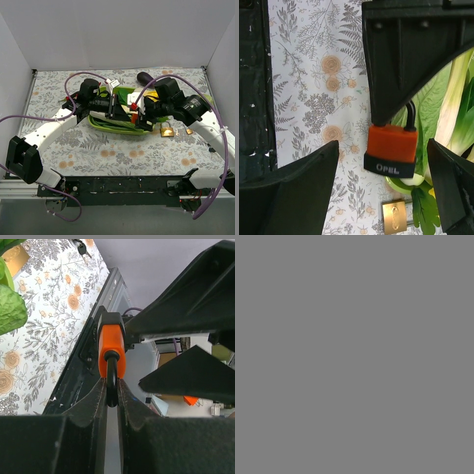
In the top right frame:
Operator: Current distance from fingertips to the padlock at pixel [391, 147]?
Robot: Approx. 1.2 centimetres
